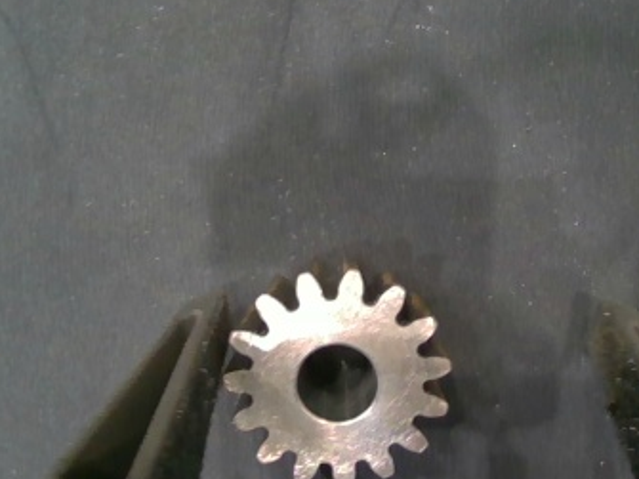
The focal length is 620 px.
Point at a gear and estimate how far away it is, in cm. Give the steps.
Pixel: (334, 327)
Opposite edges: (315, 279), (358, 461)
Apparent size = √((358 - 315)² + (461 - 279)²) = 187 px
Physical size ≈ 3.8 cm
Distance = focal length × physical size / apparent size = 620 × 3.8 / 187 = 12.6 cm
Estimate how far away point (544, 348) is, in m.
0.14
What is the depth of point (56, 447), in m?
0.14
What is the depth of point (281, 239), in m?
0.13
